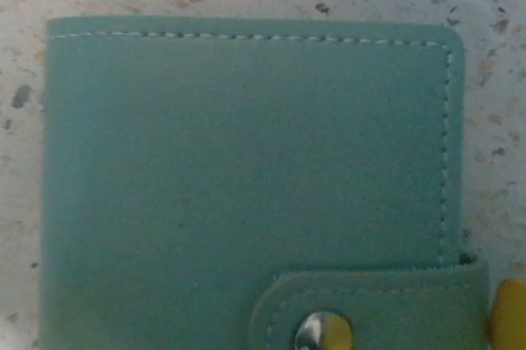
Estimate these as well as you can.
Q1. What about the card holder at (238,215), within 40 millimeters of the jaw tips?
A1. Yes.

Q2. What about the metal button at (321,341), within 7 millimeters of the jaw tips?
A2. No.

